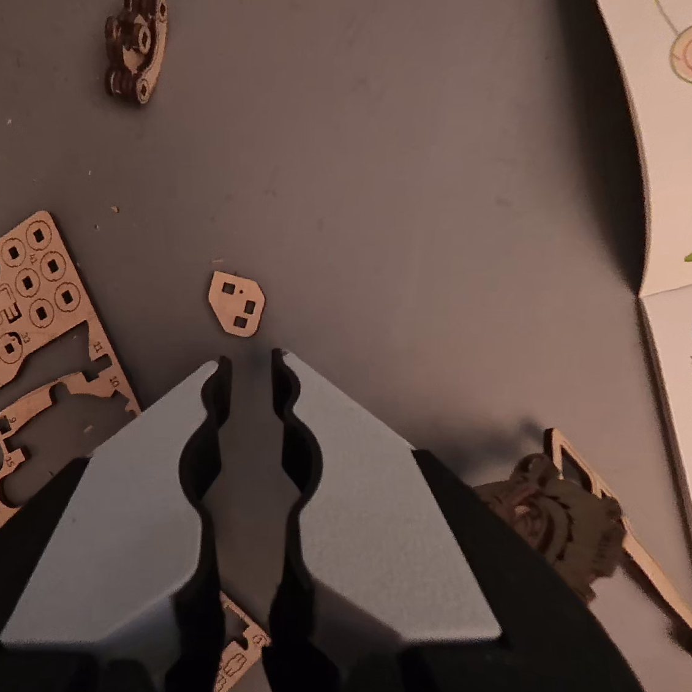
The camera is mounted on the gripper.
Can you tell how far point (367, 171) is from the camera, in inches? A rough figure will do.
6 in.
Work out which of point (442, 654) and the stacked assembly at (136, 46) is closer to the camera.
Point (442, 654).
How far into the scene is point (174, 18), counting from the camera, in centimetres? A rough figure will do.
17 cm.
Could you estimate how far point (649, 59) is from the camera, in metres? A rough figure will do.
0.14 m.
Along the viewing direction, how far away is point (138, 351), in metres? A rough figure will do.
0.16 m.
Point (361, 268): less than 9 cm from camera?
No.
